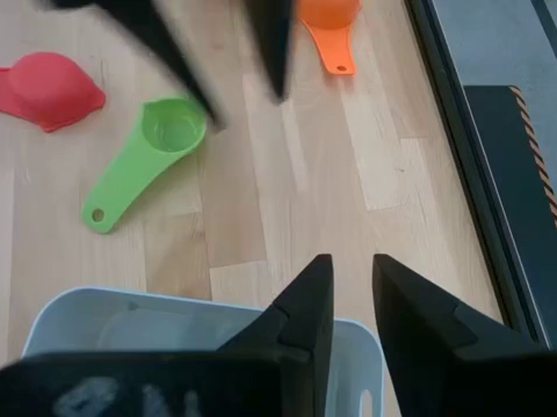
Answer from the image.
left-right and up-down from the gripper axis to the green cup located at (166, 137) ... 13.7 centimetres to the left, 0.2 centimetres up
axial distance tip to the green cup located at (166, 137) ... 21.8 centimetres
